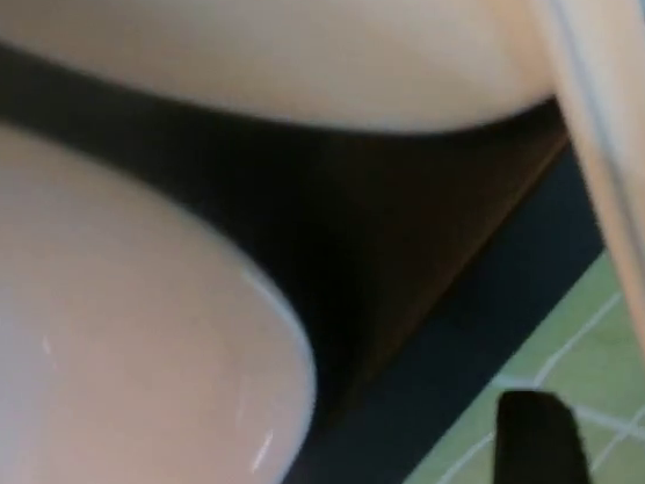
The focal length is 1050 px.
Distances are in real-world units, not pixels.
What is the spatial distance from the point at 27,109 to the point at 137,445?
0.182 ft

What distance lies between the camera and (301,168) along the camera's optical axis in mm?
163

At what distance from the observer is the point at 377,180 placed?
0.553 feet

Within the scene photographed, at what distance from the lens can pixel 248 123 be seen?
155mm

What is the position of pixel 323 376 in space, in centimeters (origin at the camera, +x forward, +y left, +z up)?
(18.0, 0.0, -2.3)

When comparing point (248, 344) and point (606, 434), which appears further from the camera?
point (606, 434)

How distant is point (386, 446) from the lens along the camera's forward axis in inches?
7.26

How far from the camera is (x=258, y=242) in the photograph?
0.169m

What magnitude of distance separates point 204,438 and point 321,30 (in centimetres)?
6.8

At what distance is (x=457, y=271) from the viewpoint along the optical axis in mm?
168

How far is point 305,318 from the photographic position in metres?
0.181

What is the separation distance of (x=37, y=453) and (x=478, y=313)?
0.238 feet

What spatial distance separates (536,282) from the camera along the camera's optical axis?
0.174m

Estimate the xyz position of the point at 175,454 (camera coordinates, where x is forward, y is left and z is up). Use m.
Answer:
(0.167, 0.023, -0.033)

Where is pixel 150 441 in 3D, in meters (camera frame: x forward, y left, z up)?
(0.166, 0.026, -0.031)

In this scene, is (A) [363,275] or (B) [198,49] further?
(A) [363,275]

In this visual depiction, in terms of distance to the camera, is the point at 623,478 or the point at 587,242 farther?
the point at 623,478

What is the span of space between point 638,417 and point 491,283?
0.407 ft

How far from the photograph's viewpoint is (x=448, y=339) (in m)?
0.174

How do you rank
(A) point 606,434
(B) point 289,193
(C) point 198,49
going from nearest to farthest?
(C) point 198,49
(B) point 289,193
(A) point 606,434

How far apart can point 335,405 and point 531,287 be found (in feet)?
0.126

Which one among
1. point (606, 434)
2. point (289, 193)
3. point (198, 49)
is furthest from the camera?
point (606, 434)
